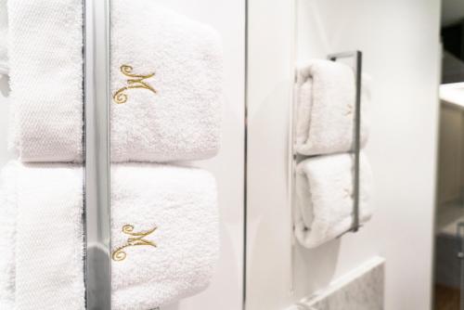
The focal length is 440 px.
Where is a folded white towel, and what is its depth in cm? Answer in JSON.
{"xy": [328, 198], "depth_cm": 76.5}
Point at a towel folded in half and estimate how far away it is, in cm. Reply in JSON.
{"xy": [328, 108], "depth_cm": 75.5}
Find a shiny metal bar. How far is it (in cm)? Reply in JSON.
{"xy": [355, 127], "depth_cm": 72.7}
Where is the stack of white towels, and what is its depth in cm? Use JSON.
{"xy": [328, 151], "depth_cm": 76.4}
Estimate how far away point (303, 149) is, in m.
0.797
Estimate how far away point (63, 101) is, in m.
0.534
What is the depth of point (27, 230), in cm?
51.5
